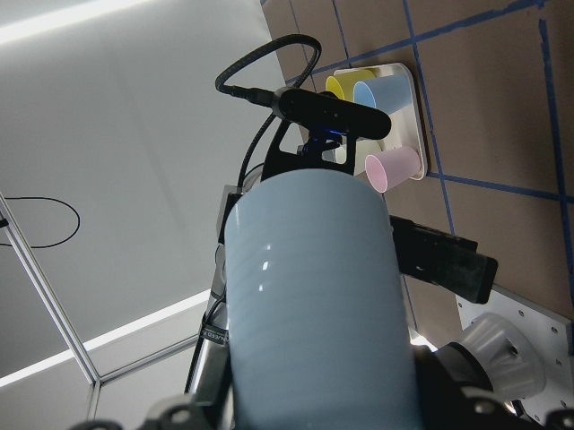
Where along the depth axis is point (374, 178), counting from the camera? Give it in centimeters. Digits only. 82.5
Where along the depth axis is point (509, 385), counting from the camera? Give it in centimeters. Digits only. 66.7
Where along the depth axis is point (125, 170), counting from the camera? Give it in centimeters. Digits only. 185.3
